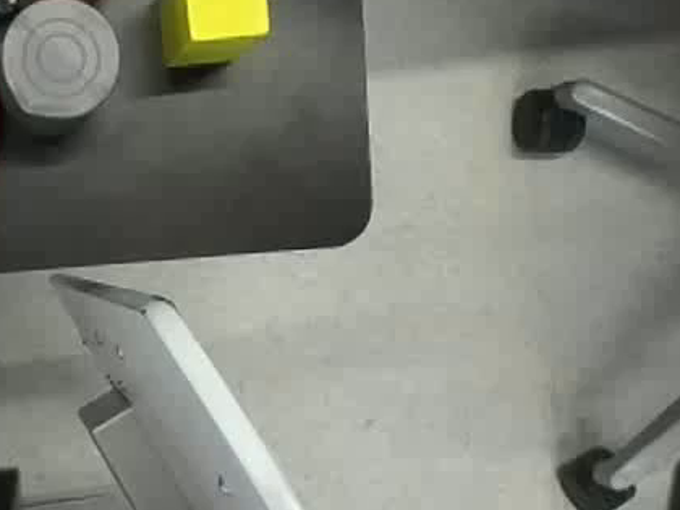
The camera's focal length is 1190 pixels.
What's the range from the camera to the point at [493, 240]? Round it. 142 centimetres.
farther from camera: the yellow block at [216, 7] or the point at [410, 399]? The point at [410, 399].
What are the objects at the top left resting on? They are resting on a dark grey, flat surface like a tabletop.
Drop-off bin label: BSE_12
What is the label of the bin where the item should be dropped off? The drop-off bin is labelled BSE_12.
What depth does the camera see the grey cylinder at [59, 63] at? Round it. 43 centimetres.
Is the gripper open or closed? Can't tell from this view
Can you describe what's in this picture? A yellow block and a grey cylinder sit on a dark surface with a rounded corner, above a pale floor with a light metal panel and two metal legs with black feet.
